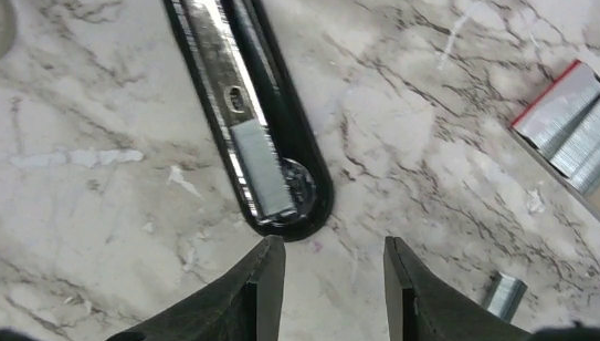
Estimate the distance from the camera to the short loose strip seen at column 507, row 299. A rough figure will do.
Roughly 21 cm.
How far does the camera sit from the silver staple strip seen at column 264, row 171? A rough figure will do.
Depth: 19 cm.
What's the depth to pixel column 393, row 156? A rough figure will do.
21 cm or so.
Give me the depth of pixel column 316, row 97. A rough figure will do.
Pixel column 316, row 97 sits about 21 cm away.
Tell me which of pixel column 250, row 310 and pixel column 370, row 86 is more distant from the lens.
Pixel column 370, row 86 is the more distant one.
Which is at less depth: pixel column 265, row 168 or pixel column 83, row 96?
Pixel column 265, row 168, it seems.
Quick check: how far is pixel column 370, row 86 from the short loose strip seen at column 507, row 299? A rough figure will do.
Around 11 cm.
